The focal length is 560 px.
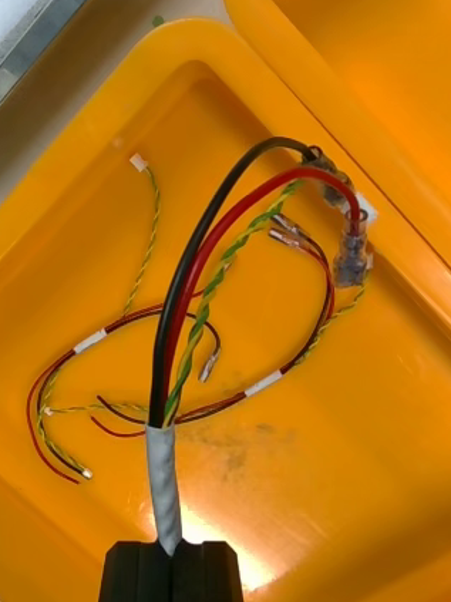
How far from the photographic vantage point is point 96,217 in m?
0.289

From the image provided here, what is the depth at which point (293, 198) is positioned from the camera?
0.928ft

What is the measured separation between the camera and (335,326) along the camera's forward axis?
0.305 metres

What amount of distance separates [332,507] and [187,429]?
0.101m

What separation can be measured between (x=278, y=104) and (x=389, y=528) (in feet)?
0.874

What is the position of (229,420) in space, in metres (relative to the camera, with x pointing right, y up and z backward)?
(0.002, -0.069, -0.328)

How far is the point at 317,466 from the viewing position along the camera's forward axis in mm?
337

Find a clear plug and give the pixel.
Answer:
(352, 242)

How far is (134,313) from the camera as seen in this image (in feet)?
0.998

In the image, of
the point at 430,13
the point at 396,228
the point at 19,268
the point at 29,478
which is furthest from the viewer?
the point at 29,478

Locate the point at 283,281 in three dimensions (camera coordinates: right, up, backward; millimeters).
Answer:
(30, 11, -297)

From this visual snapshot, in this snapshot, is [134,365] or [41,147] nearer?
[41,147]

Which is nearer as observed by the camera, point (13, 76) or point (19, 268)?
point (13, 76)

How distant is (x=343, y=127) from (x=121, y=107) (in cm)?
8.3

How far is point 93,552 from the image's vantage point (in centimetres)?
37.1

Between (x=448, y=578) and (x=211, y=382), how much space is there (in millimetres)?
183

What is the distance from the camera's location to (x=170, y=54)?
0.200 meters

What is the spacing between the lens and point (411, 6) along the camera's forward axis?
9.83 inches
